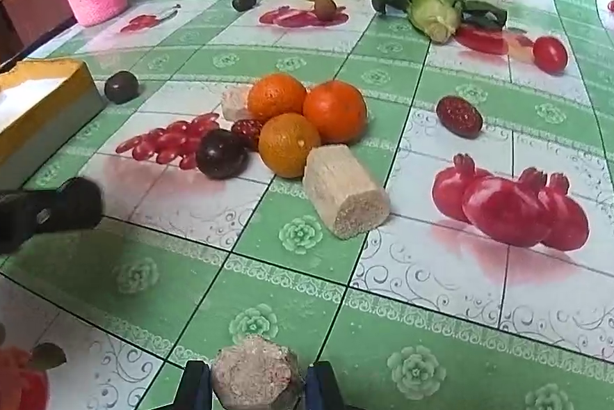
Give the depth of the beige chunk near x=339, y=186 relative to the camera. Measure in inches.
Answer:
Approximately 7.0 in.
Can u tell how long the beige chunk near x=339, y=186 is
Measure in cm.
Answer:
I'd guess 4.4 cm.
